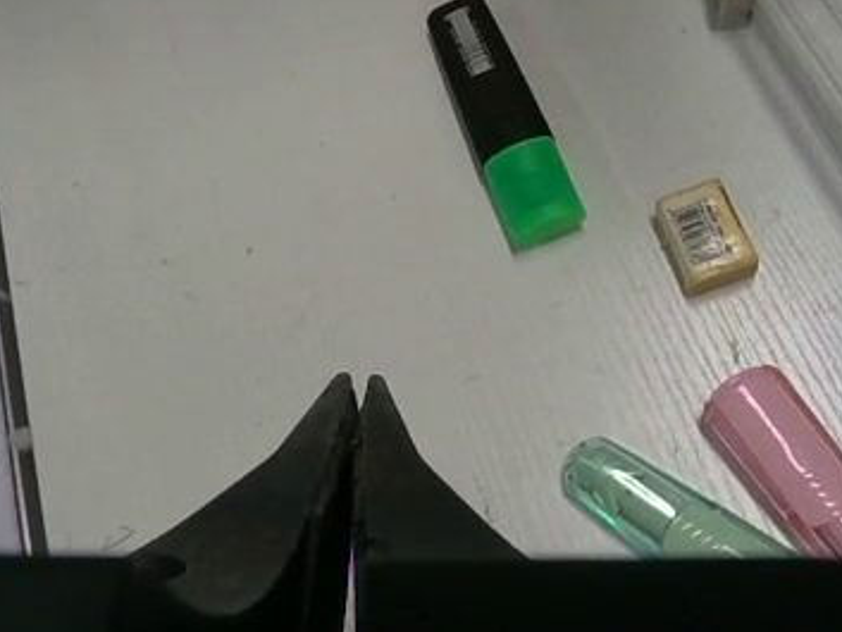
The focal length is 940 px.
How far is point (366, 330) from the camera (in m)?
0.33
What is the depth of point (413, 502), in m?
0.10
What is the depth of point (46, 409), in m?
0.36
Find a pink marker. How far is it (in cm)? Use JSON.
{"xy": [764, 430], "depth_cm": 27.5}
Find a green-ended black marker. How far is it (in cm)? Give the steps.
Location: (535, 199)
Opposite edges: (466, 135), (536, 105)
Size in pixels = √((536 - 466)² + (135 - 105)²) = 76 px
Physical size ≈ 2.7 cm
Depth = focal length · physical size / size in pixels = 940 · 2.7 / 76 = 33.4 cm
